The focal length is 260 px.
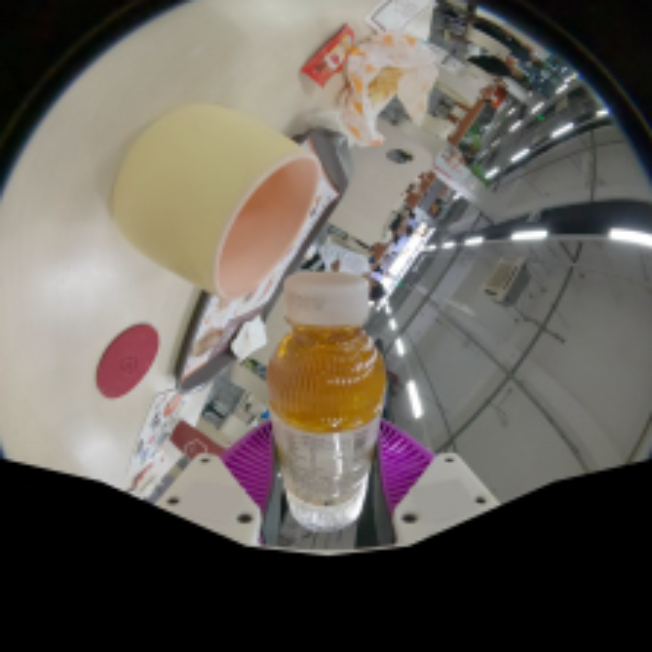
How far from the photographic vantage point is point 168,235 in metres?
0.08

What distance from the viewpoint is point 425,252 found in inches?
295.87

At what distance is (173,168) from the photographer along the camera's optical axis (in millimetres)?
72

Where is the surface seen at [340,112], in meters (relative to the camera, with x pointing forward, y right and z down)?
(0.224, 0.017, -0.255)

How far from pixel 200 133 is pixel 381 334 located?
8.46m

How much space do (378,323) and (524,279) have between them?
204.29 inches

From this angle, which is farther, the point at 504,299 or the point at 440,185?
the point at 440,185

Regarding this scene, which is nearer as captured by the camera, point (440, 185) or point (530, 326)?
point (530, 326)

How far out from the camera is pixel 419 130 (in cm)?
148.9

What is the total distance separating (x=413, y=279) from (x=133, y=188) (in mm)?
8416

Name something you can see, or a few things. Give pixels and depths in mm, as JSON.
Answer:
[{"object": "bottle", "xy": [326, 393], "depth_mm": 91}]

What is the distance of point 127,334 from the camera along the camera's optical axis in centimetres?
17.0

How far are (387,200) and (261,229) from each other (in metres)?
0.58

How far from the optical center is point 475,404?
376.0 centimetres

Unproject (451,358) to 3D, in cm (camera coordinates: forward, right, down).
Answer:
(512.2, 276.4, 71.2)

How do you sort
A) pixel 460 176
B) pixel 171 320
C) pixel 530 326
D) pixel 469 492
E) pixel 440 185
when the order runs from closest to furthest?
pixel 469 492 → pixel 171 320 → pixel 530 326 → pixel 460 176 → pixel 440 185

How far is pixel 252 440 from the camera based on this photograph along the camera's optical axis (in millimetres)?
115

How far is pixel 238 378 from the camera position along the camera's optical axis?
205.4cm
